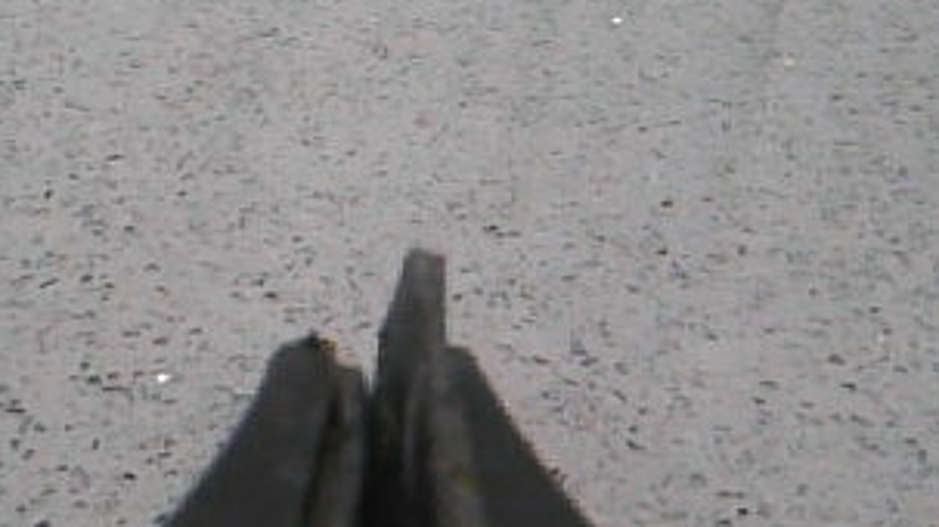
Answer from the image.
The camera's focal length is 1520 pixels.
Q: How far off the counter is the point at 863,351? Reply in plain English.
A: It's 0.0 cm up.
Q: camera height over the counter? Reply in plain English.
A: The camera is at 15.3 cm.
